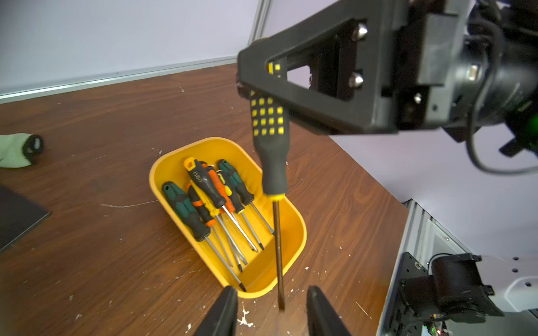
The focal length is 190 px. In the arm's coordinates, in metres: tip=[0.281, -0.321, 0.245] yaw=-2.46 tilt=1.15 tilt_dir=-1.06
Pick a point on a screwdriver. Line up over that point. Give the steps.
Screwdriver: at (178, 200)
Where the gripper would land: (212, 318)
Offset right in the image ≈ -0.082 m
Offset up in the image ≈ 0.141 m
Image right, in the arm's axes = (cos(yaw), sin(yaw)) = (cos(-2.46), sin(-2.46)) = (-0.777, -0.630)
Image up, in the arm's axes = (-sin(yaw), cos(yaw)) = (0.630, -0.777)
Move = offset right * image right + offset up * image up = -0.082 * (-0.777, -0.630) + 0.141 * (0.630, -0.777) = (0.153, -0.058) m
Goal = tip + move = (0.281, -0.321) + (0.153, -0.058) = (0.434, -0.379) m
Length of the move = sqrt(0.153^2 + (-0.058)^2) = 0.164 m
Already lined up (within 0.02 m)? 0.164 >= 0.02, so no
